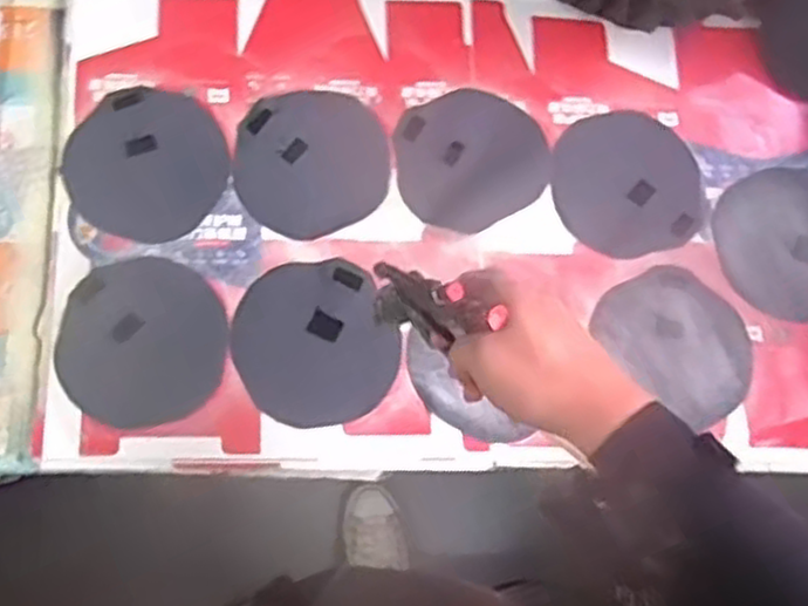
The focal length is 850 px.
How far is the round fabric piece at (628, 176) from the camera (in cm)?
82.0
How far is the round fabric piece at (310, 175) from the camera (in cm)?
80.3
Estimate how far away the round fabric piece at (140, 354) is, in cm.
74.2
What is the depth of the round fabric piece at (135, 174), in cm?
78.6
